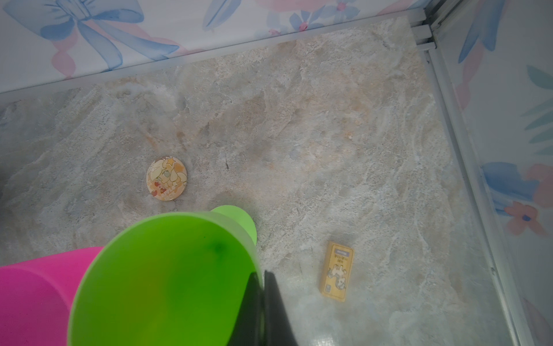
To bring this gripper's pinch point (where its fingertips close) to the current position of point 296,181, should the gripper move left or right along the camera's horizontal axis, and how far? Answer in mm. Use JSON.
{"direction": "right", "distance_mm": 49}

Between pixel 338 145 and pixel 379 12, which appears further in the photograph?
pixel 379 12

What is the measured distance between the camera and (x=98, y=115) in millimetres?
289

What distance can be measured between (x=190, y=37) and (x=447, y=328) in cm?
50.1

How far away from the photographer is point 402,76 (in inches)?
11.07

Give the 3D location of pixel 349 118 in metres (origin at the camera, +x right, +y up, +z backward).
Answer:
(0.126, 0.073, -0.276)

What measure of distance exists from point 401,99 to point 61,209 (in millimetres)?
506

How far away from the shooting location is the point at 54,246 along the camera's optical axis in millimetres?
267

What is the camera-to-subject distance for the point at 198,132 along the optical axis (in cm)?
28.1

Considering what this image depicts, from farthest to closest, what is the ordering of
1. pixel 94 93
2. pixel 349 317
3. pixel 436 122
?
pixel 94 93, pixel 436 122, pixel 349 317

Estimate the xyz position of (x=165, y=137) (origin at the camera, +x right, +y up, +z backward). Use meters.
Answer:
(-0.138, 0.048, -0.281)

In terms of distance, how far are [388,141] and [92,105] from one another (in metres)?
0.43

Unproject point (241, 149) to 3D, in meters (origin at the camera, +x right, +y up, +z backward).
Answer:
(-0.028, 0.031, -0.275)

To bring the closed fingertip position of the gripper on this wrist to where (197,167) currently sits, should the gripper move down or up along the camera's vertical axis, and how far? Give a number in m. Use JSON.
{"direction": "up", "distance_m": 0.057}

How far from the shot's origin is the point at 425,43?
0.31m

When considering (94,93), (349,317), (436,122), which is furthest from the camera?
(94,93)

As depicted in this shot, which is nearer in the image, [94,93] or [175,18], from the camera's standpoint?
[175,18]

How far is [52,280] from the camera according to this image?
9.9 centimetres

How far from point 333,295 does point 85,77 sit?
465mm

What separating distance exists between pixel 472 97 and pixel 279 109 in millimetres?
306

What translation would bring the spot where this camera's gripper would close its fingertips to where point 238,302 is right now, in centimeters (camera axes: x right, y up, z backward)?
(-1.5, -3.4, -4.1)

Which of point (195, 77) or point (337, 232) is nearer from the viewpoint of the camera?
point (337, 232)

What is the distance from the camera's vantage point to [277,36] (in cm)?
30.9

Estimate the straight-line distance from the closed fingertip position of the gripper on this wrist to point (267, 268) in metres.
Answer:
0.17

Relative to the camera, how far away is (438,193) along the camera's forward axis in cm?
25.9

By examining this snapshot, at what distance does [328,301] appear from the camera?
0.25 metres

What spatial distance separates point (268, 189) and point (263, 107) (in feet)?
0.37
